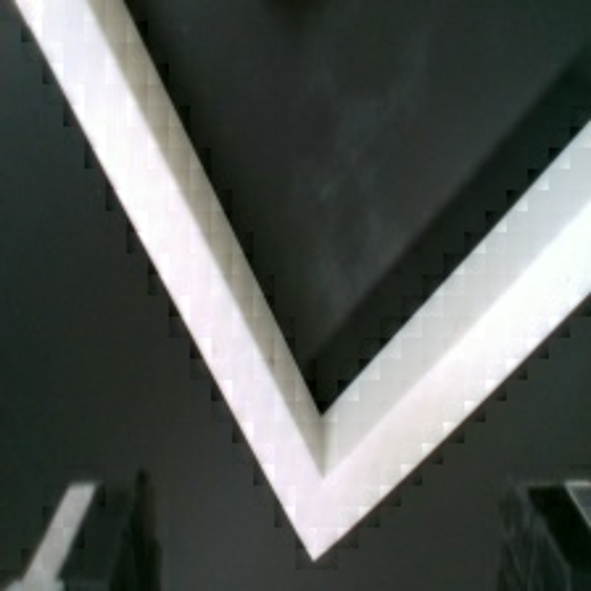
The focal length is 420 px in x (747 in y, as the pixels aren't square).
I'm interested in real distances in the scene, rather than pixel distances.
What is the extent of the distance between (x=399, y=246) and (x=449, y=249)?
0.02 metres

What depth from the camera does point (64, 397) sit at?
214 mm

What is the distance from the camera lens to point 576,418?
0.694ft

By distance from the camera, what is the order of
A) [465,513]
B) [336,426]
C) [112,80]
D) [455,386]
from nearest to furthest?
[112,80] < [455,386] < [336,426] < [465,513]

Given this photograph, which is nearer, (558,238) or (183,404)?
(558,238)

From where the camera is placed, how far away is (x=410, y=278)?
0.637 ft

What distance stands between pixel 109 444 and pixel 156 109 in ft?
0.36

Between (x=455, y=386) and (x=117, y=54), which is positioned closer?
(x=117, y=54)

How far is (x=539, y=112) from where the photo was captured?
176 mm

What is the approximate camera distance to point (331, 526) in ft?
0.64

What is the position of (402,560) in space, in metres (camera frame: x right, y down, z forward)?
(0.057, 0.085, 0.234)

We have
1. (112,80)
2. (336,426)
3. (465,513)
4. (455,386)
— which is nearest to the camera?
(112,80)

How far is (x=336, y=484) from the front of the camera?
0.626ft

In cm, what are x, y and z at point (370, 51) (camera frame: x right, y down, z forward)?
(2.9, -5.6, 17.3)

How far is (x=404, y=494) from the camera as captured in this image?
0.22 meters

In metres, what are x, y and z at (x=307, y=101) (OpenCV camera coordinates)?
(0.003, -0.045, 0.178)

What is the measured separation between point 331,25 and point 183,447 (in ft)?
0.46

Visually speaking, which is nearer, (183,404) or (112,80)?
(112,80)

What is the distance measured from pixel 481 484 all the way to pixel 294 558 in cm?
10.4

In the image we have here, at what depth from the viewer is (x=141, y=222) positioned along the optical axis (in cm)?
16.5

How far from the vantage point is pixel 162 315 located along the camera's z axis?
203 mm

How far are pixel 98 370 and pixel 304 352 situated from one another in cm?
10.4
